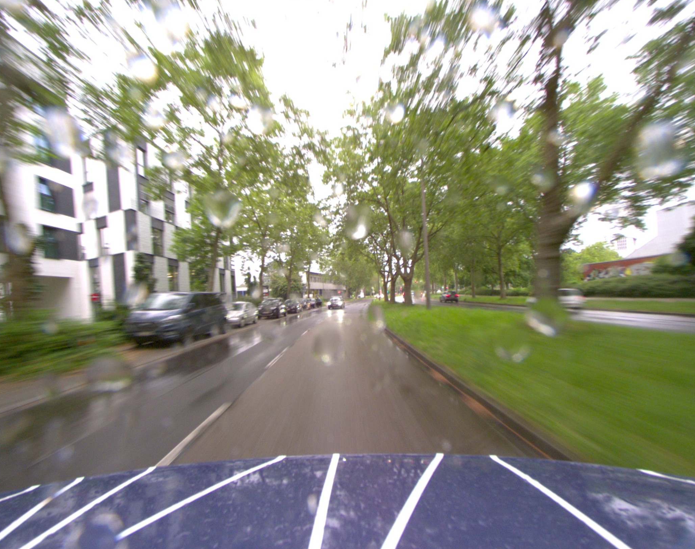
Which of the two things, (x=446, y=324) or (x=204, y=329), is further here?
(x=204, y=329)

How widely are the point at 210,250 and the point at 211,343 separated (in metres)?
10.6

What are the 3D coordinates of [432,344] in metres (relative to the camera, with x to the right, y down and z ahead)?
(1.97, 1.66, 7.13)

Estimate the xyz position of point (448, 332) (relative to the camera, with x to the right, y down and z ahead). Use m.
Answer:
(2.72, 1.59, 8.35)

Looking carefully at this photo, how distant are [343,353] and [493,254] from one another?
142ft

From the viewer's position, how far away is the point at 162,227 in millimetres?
31265

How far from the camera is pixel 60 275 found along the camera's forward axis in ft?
64.6

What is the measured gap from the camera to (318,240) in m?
42.3

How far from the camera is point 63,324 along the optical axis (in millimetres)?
9011

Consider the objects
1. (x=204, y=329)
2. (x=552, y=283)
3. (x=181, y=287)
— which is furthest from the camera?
(x=181, y=287)

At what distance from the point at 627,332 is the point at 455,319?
4.56 metres

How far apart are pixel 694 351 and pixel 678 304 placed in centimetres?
1623

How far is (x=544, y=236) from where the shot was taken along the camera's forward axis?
747cm

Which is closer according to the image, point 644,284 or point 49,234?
point 49,234

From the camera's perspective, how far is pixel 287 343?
11274mm

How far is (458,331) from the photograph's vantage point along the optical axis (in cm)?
818

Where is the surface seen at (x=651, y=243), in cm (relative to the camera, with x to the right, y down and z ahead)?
(3600, -352, 3831)

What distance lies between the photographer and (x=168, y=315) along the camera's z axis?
10.8 metres

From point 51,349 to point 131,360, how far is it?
2.04 meters

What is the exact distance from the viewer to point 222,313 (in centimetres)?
1390

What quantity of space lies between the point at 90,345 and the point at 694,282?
35.0 m

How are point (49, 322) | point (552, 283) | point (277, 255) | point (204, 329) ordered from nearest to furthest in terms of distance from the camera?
point (552, 283), point (49, 322), point (204, 329), point (277, 255)

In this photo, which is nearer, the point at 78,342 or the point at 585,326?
the point at 585,326
